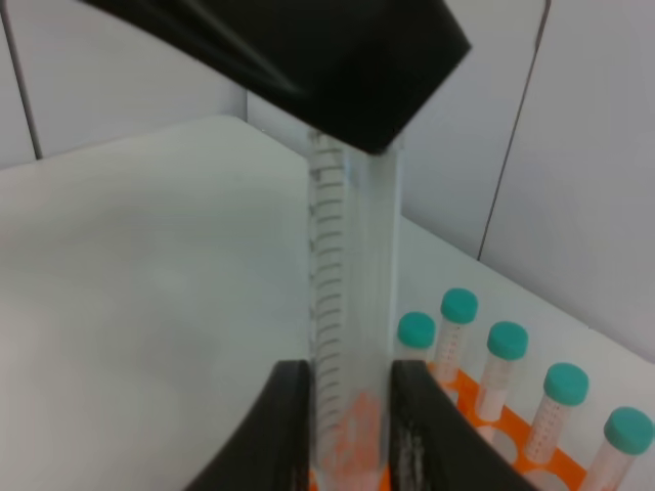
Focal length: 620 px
Looking through the camera, the spot at pixel column 431, row 333 is about 14 in away.
Looking through the camera, the spot at pixel column 561, row 134 is about 19 in away.
The distance from the camera to the spot at pixel column 449, row 355 is 15 in.
Checking the spot at pixel column 284, row 166 against the spot at pixel column 620, row 444, the farther from the camera turns out to be the spot at pixel column 284, row 166.
The distance from the camera to the spot at pixel column 55, row 469 comes out to 15 in.
The camera depth at the spot at pixel column 52, row 24 is 23 in.
